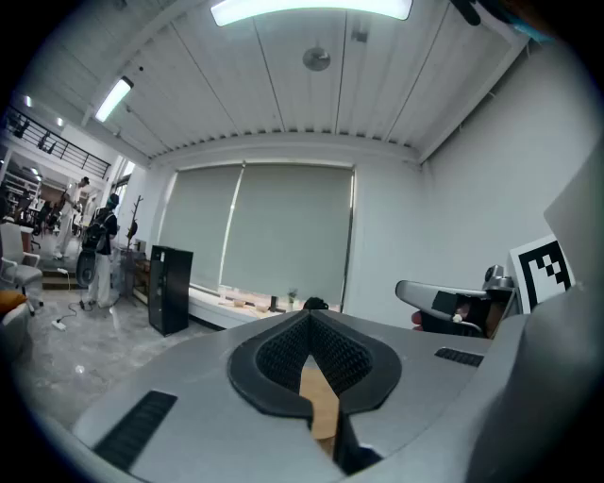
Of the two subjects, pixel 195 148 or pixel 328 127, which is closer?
pixel 328 127

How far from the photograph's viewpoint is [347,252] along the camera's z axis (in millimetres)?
1789

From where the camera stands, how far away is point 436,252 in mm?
1480

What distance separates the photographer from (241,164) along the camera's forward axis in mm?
2098

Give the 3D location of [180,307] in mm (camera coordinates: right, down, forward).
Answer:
(-1549, 834, 1329)

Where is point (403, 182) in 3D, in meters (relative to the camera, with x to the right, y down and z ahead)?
(1.361, -0.803, 1.692)

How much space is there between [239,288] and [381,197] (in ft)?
7.459

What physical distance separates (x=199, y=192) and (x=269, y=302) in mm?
2201

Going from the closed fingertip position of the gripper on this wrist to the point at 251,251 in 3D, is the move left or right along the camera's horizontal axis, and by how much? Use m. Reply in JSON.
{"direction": "left", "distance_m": 0.756}

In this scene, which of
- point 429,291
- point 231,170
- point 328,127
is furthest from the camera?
point 231,170

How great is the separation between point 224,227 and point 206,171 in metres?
1.261

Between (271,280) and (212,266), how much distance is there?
95.4 centimetres

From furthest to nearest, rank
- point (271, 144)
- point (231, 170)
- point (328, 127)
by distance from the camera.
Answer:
point (231, 170)
point (271, 144)
point (328, 127)

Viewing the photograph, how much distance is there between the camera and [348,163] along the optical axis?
186.7cm

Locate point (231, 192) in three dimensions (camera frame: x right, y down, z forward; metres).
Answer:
(-1.171, -0.741, 2.039)

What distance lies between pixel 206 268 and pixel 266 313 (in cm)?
116.4

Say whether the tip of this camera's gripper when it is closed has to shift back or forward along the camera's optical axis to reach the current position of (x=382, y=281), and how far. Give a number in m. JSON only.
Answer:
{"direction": "forward", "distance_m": 1.437}

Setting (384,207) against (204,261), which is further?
(204,261)

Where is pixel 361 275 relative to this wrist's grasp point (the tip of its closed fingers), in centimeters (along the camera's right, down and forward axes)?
(64.4, 37.0, 146.8)

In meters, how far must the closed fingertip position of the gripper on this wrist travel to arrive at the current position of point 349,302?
1.664

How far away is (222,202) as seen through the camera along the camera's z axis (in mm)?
2033

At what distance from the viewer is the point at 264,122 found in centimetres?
160.7

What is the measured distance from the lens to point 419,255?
5.062 feet

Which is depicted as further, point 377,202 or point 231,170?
point 231,170

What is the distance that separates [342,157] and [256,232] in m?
1.611

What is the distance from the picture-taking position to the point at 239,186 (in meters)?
2.042

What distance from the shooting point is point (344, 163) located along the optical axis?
6.212ft
